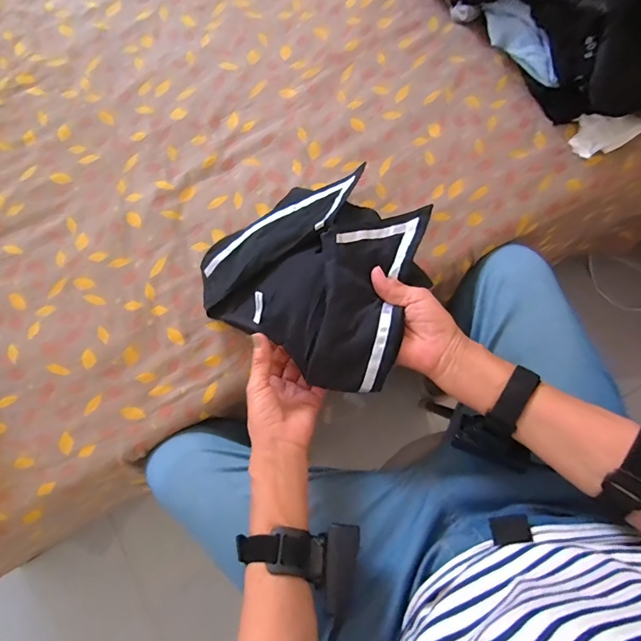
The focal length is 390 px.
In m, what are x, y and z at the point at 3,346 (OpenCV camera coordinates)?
(-0.409, 0.033, 0.500)

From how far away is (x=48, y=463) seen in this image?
0.47m

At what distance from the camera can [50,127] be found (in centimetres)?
56.9

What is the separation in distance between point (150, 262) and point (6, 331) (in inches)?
7.93

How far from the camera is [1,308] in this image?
0.51 meters

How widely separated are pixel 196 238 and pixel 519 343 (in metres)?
0.45

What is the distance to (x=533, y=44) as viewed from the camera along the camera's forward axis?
1.744 ft

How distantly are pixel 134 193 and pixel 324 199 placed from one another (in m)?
0.28

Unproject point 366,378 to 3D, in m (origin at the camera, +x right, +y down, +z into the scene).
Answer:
(0.047, 0.059, 0.393)

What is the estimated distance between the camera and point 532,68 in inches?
20.98

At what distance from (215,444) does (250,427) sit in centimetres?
11.5

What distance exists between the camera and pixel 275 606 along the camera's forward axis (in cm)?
31.1

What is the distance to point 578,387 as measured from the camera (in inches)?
18.06

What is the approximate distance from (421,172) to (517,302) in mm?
221

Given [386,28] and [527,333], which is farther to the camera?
[386,28]

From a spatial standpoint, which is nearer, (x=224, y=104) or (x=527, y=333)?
(x=527, y=333)

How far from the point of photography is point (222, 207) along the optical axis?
0.54m

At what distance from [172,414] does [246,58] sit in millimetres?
535

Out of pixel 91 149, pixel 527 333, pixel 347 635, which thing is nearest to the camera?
pixel 347 635

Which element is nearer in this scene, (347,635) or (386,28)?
(347,635)

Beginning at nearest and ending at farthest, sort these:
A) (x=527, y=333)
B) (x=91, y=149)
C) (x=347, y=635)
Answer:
(x=347, y=635) < (x=527, y=333) < (x=91, y=149)

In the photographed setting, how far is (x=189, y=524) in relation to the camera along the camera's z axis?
0.45 meters

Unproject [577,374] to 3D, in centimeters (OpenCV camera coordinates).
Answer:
(30.5, 6.4, 46.1)
